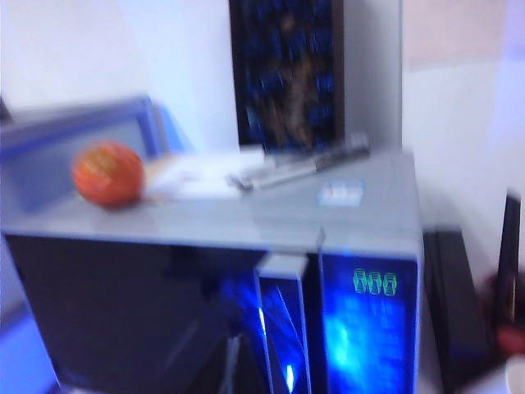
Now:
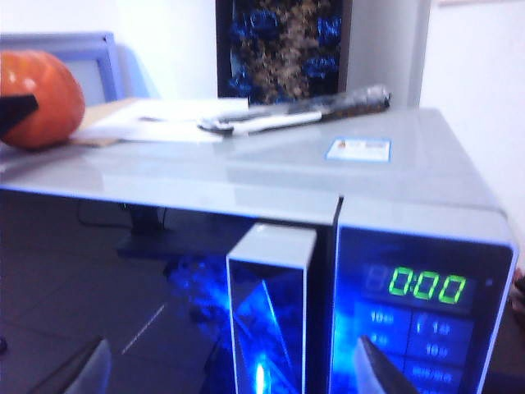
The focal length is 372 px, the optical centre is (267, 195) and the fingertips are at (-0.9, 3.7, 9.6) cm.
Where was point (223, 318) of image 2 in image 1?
[255, 314]
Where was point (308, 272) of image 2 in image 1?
[303, 282]
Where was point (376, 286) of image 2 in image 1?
[347, 288]
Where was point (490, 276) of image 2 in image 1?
[408, 278]
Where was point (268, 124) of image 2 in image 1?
[278, 178]
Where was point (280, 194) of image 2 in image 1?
[285, 232]
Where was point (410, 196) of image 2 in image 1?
[366, 228]
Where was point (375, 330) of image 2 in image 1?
[349, 315]
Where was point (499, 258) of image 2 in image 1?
[410, 267]
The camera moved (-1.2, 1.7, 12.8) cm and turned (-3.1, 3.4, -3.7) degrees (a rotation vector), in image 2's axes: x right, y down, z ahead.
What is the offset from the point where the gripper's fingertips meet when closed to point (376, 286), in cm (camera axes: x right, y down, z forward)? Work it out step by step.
Same point in image 1: (347, 288)
Lens distortion: small
Corrected for the turn = (347, 288) rotated by (3.1, -3.4, 3.7) degrees = (318, 270)
Disparity in x = 318 − 376 = -58 px
Pixels from centre = 318 − 267 = 51 px
Depth = (focal length × move right − pixels from centre × move ahead) ÷ disparity = (372 × (-1.2) − 51 × 12.8) ÷ (-58) = (-446.4 − 652.8) ÷ (-58) = -1099.2 ÷ (-58) = 19.0 cm
Right of the camera = (x − centre x) × depth ÷ focal length = (376 − 267) × 19.0 ÷ 372 = 5.6 cm
Down from the camera = (y − centre y) × depth ÷ focal length = (286 − 195) × 19.0 ÷ 372 = 4.6 cm
Offset = (right, down, depth) − fingertips = (5.6, 4.6, 19.0) − (-0.9, 3.7, 9.6) = (6.5, 0.9, 9.4) cm
Between the fingers? no
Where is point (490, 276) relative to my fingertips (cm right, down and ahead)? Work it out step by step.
Same point in image 1: (408, 278)
Lens distortion: small
Corrected for the turn = (408, 278) rotated by (3.1, -3.4, 3.7) degrees = (377, 264)
Disparity in x = 377 − 490 = -113 px
Pixels from centre = 377 − 267 = 110 px
Depth = (focal length × move right − pixels from centre × move ahead) ÷ disparity = (372 × (-1.2) − 110 × 12.8) ÷ (-113) = (-446.4 − 1408) ÷ (-113) = -1854.4 ÷ (-113) = 16.4 cm
Right of the camera = (x − centre x) × depth ÷ focal length = (490 − 267) × 16.4 ÷ 372 = 9.8 cm
Down from the camera = (y − centre y) × depth ÷ focal length = (276 − 195) × 16.4 ÷ 372 = 3.6 cm
Offset = (right, down, depth) − fingertips = (9.8, 3.6, 16.4) − (-0.9, 3.7, 9.6) = (10.7, -0.1, 6.8) cm
Between the fingers? no
